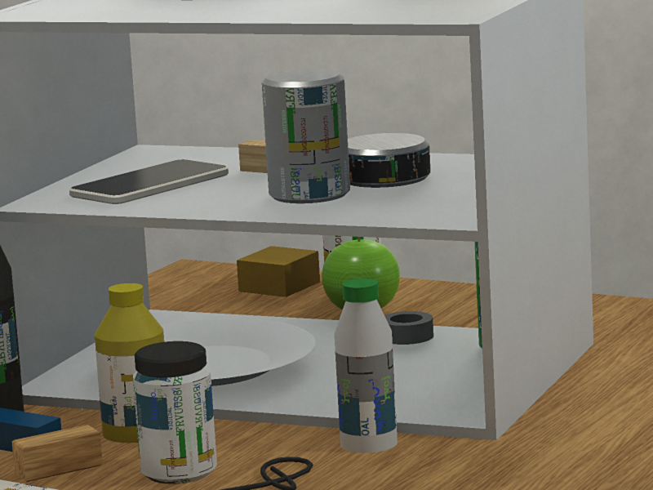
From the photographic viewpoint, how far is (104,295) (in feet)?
7.93

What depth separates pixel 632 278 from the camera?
15.948 feet

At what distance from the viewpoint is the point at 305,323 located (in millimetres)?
2427

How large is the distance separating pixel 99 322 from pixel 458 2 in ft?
1.76

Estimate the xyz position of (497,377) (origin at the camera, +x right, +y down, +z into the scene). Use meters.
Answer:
(0.146, 0.113, 2.067)

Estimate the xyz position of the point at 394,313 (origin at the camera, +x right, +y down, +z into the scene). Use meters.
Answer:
(0.067, 0.067, 2.376)

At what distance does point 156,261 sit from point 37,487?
2.62 meters

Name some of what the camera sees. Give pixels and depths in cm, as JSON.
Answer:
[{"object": "can", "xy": [306, 135], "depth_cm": 214.9}, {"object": "phone", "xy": [148, 181], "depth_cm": 225.6}]

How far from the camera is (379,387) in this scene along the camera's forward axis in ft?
6.72

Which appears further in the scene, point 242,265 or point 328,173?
point 242,265

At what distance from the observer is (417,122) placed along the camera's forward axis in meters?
4.69

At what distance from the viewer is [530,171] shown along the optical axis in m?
2.13

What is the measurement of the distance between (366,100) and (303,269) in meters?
2.09

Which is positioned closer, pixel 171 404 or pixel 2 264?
pixel 171 404

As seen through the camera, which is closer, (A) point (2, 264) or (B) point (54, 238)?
(A) point (2, 264)

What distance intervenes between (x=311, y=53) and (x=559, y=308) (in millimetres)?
2436

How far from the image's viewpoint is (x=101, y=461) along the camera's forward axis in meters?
2.06

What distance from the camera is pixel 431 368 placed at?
225.4cm
